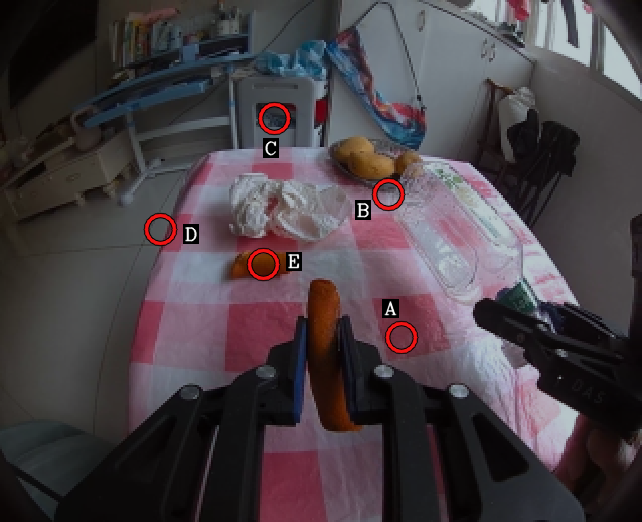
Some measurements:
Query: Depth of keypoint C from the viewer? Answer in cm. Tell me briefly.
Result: Keypoint C sits about 97.9 centimeters away.
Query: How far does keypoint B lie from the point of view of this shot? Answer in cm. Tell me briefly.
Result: 29.8 centimeters, roughly.
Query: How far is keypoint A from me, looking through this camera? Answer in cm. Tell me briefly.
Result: 17.3 centimeters from the camera.
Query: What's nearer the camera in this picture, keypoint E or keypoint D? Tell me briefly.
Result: The nearer one is keypoint E.
